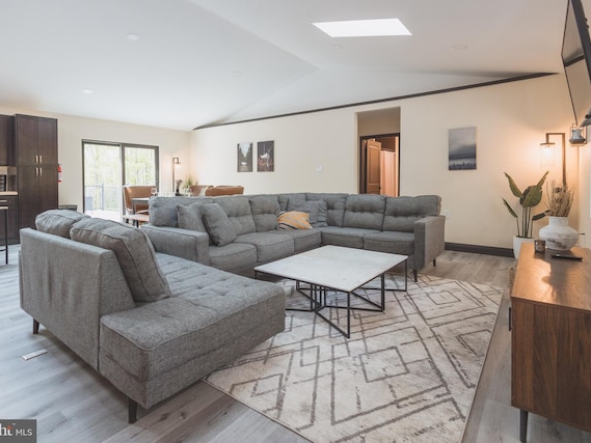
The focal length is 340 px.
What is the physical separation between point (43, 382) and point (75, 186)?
240 inches

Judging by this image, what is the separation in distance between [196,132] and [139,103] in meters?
2.33

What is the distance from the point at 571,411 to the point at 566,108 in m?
4.37

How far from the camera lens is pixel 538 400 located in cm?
136

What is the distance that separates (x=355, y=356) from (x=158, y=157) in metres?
7.66

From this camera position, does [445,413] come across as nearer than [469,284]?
Yes

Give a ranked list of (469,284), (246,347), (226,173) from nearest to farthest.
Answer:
1. (246,347)
2. (469,284)
3. (226,173)

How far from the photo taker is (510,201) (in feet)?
15.7

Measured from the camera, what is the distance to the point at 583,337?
1.29m

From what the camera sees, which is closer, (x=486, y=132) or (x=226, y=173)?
(x=486, y=132)

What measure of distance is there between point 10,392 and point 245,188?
6496mm

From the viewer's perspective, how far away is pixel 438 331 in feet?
8.01

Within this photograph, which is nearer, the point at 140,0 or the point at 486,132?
the point at 140,0

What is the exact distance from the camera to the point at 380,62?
15.9 feet

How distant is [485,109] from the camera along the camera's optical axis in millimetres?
4878

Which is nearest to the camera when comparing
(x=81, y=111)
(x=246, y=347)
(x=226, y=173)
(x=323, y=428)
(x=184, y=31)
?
(x=323, y=428)

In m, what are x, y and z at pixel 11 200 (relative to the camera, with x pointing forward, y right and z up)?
(5.58, -4.61, 0.34)

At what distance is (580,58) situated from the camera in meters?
1.84

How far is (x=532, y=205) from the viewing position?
14.4 ft

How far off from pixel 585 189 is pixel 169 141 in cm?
815

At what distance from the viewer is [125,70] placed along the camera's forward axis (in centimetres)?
513

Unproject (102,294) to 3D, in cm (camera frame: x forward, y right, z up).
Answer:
(160, -90, -34)

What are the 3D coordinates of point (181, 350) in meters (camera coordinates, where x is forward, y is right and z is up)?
(1.51, -0.50, -0.57)
